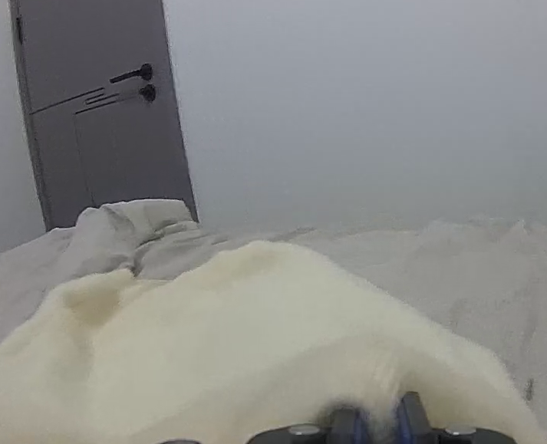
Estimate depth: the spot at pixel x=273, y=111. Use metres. 1.55 m
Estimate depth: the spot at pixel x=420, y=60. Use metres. 1.25 m
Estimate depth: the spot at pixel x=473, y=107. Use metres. 1.20 m
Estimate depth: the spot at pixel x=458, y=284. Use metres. 0.58 m
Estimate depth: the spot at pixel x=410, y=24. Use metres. 1.25 m
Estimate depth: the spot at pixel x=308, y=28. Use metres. 1.43 m
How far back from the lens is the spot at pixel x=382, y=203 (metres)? 1.41 m
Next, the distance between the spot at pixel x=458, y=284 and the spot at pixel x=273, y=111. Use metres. 1.06 m
